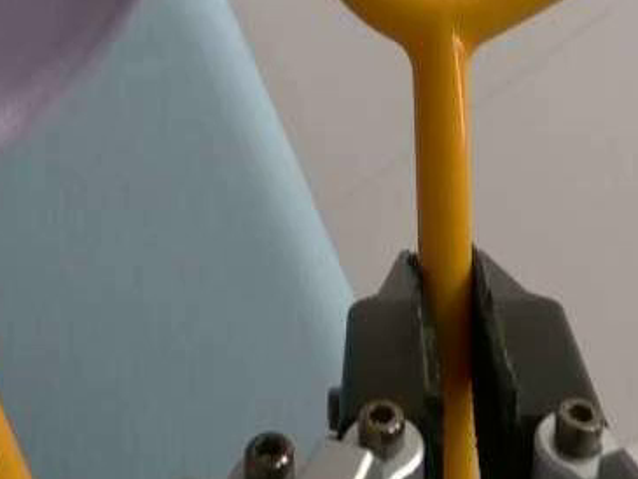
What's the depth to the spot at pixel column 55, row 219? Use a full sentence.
The distance between the lens and the spot at pixel column 55, row 219 is 48.5 cm.
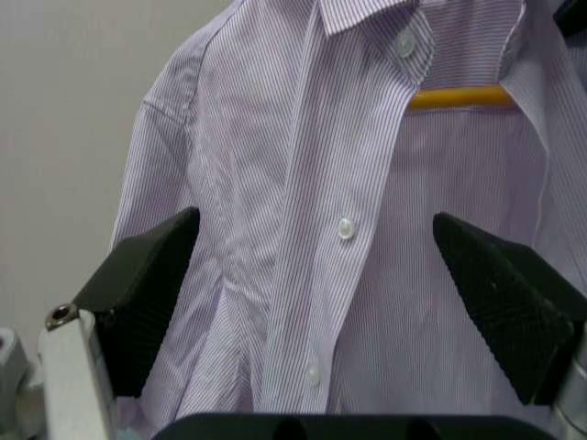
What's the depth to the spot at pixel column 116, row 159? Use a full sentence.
The distance between the lens and the spot at pixel column 116, row 159 is 55.9 cm.
